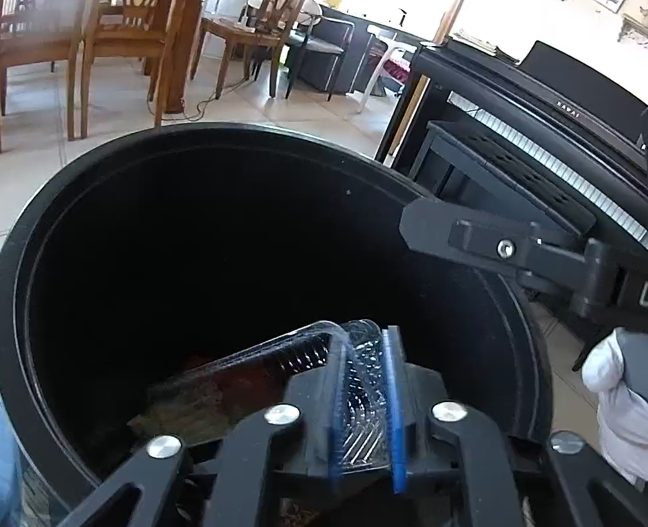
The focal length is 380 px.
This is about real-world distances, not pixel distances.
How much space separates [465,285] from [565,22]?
1.994 metres

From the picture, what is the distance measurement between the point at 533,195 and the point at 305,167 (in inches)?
51.18

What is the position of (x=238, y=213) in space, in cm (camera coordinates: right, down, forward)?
(-6.7, -3.9, 29.3)

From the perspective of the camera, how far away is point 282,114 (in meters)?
2.541

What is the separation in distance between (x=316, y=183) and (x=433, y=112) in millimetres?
1926

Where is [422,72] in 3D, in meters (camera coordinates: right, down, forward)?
(0.460, -0.925, 1.652)

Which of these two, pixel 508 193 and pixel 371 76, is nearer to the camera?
pixel 508 193

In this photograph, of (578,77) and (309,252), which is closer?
(309,252)

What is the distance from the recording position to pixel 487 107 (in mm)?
1432

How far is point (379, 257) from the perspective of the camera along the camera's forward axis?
1.032 ft

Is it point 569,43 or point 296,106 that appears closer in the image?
point 569,43

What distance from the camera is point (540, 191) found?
134.4 centimetres

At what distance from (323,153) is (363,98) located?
10.981ft

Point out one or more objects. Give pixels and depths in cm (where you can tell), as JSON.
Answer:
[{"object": "round black bin", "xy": [62, 228], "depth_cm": 15.7}, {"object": "clear ridged plastic tray", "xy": [354, 379]}]

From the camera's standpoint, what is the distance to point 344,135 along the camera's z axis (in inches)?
103.27

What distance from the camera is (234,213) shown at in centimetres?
29.2

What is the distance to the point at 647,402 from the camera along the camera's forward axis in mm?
126

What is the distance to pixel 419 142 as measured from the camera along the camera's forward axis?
2055mm
